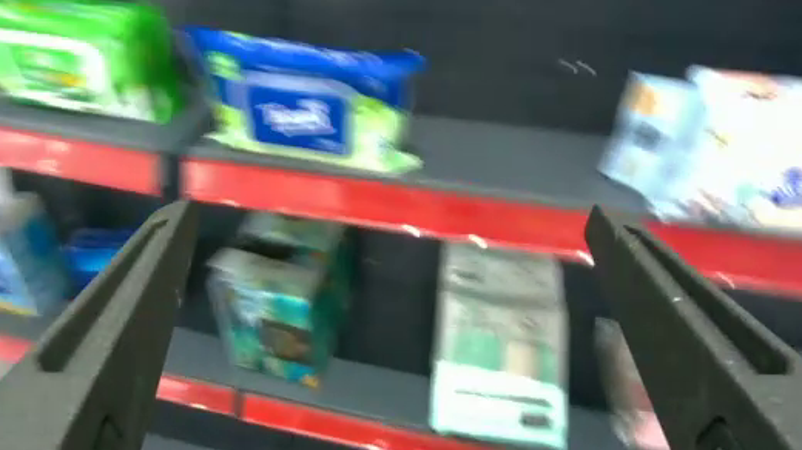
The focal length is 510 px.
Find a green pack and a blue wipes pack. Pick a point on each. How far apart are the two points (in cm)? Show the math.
Green pack: at (74, 51), depth ≈ 47.2 cm
Blue wipes pack: at (307, 100), depth ≈ 42.2 cm
Gap across the image ≈ 23.1 cm
Depth gap = 47.2 - 42.2 = 5.0 cm
Straight-line distance = sqrt(gap across the image^2 + depth gap^2) = sqrt(23.1^2 + 5.0^2) = 23.6 cm
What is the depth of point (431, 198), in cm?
43.9
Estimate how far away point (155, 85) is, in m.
0.501
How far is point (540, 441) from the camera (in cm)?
64.7
